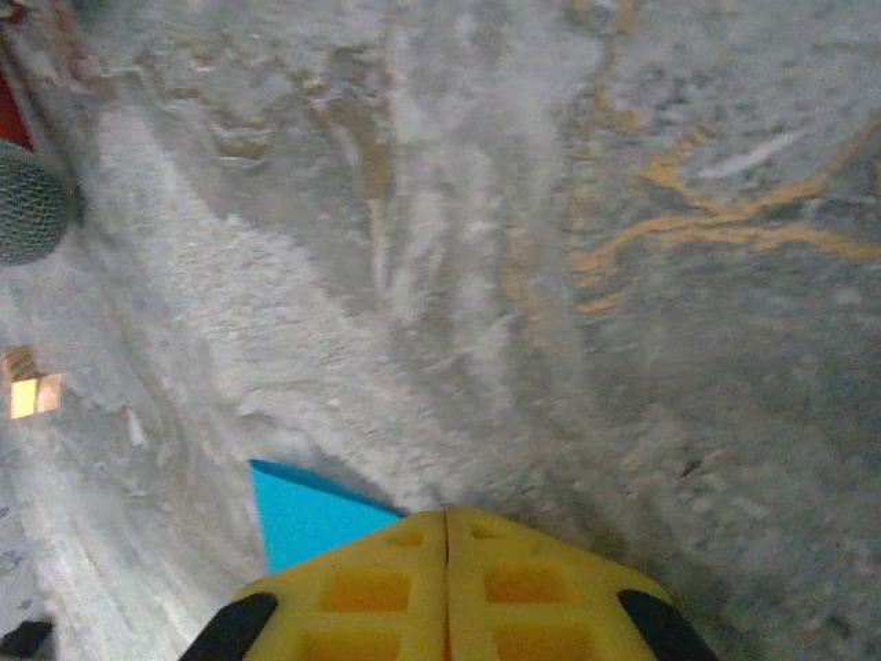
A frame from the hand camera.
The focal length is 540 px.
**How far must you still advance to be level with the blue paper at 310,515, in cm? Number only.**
3.6

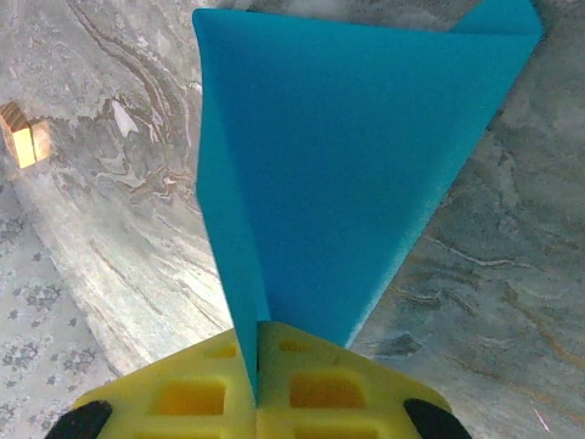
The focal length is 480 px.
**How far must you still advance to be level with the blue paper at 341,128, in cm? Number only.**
2.4

